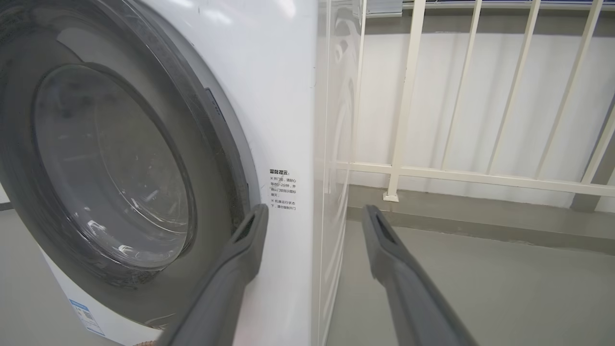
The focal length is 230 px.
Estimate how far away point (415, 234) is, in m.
1.032
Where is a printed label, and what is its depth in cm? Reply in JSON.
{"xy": [282, 188], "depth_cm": 25.8}
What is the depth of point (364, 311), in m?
0.676
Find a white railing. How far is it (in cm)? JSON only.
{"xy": [396, 169], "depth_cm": 110.8}
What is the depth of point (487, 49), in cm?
92.7
